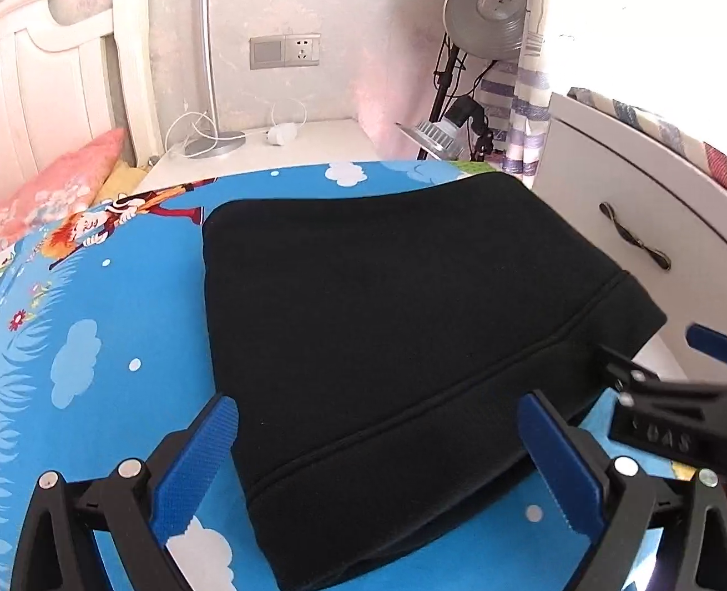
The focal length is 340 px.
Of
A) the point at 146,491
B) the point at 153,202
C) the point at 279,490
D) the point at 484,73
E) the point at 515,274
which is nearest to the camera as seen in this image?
the point at 146,491

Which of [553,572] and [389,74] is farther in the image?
[389,74]

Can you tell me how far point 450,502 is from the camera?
12.2 cm

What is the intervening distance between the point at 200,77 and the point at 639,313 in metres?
0.932

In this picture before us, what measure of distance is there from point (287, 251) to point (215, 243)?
0.221ft

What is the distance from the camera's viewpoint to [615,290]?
19.1 cm

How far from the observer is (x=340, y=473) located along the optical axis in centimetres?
13.0

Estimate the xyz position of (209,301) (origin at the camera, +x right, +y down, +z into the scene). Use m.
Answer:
(-0.113, 0.004, 0.235)

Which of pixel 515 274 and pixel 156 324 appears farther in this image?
pixel 156 324

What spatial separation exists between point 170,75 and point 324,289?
787 millimetres

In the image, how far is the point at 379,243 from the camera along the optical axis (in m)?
0.253

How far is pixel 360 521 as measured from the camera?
11.6 centimetres

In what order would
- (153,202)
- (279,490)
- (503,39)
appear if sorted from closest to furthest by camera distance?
(279,490), (153,202), (503,39)

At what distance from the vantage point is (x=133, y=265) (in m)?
0.334

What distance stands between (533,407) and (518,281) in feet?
0.447

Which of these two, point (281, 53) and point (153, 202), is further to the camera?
point (281, 53)

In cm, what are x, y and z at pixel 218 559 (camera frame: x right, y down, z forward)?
(-8.8, 15.4, 14.4)

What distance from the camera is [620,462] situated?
5.9 cm

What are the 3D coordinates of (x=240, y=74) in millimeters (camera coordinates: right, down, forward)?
(-317, -559, 699)

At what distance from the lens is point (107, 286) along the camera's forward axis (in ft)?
1.012

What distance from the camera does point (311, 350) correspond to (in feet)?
0.613

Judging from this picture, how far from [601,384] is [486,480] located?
101 millimetres

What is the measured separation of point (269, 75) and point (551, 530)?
977 millimetres
